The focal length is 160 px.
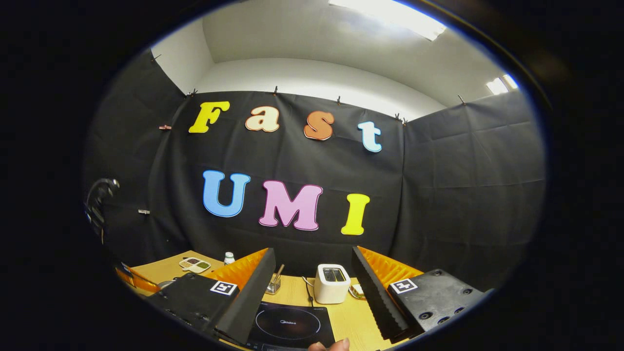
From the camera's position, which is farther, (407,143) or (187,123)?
(407,143)

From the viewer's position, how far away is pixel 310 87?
1.402 m

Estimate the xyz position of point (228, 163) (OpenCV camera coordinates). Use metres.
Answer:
(-0.569, -0.123, 0.945)

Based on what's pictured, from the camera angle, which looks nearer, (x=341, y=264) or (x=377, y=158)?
(x=341, y=264)

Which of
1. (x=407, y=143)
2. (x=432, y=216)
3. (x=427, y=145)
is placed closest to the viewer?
(x=432, y=216)

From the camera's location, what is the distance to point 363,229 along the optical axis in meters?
1.019

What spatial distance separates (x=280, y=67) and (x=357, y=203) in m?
1.969

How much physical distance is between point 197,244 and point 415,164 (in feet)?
5.921

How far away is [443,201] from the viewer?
29.98 inches

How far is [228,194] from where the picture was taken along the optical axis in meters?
0.920

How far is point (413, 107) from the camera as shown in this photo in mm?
1773

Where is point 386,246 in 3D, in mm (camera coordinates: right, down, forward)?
(574, 595, 1014)

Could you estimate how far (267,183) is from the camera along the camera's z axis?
994 millimetres

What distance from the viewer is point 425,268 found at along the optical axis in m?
0.670

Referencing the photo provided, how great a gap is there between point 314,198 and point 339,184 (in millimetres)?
208

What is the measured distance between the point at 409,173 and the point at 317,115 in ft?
3.055

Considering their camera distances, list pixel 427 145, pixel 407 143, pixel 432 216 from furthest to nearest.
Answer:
pixel 407 143
pixel 427 145
pixel 432 216

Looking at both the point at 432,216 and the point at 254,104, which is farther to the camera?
the point at 254,104

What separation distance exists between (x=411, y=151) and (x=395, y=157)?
0.168 metres

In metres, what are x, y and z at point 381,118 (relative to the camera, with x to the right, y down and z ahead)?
(0.638, -0.637, 1.259)

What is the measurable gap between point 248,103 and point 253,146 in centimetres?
43.5

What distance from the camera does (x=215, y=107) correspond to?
0.975m

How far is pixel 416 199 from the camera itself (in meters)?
0.978
